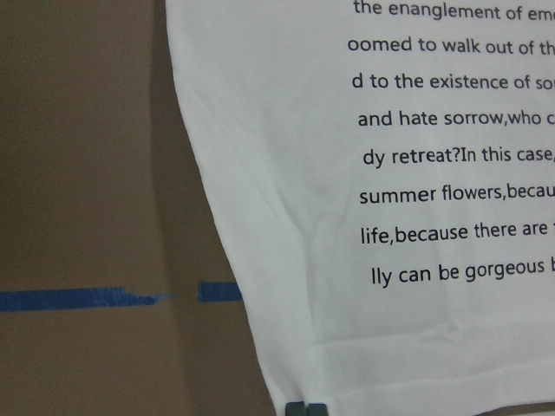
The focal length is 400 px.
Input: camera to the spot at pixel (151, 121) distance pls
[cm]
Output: Depth: 21.4 centimeters.
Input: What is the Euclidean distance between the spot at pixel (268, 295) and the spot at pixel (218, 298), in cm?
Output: Somewhere around 3.2 centimeters.
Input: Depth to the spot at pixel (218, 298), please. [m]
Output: Roughly 0.211 meters from the viewpoint.
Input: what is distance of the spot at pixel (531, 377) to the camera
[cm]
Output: Estimated at 22.9 centimeters.
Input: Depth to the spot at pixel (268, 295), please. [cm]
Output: That's 19.4 centimeters.
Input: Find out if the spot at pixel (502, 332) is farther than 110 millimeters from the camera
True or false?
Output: True.
